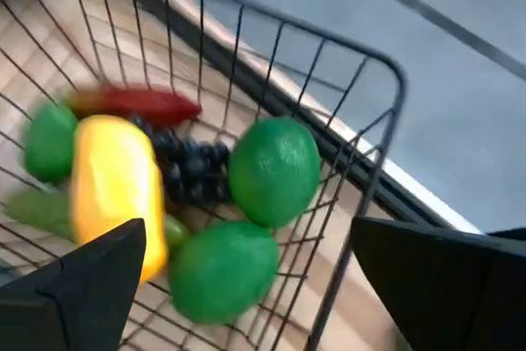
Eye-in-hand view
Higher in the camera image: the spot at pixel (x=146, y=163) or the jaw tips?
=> The spot at pixel (x=146, y=163)
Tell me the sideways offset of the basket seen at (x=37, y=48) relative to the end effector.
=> Left by 21.0 centimeters
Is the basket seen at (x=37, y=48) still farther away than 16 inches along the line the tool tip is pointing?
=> No
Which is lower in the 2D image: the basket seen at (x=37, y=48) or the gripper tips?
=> The gripper tips
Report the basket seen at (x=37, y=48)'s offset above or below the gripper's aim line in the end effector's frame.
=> Up by 6.5 centimeters
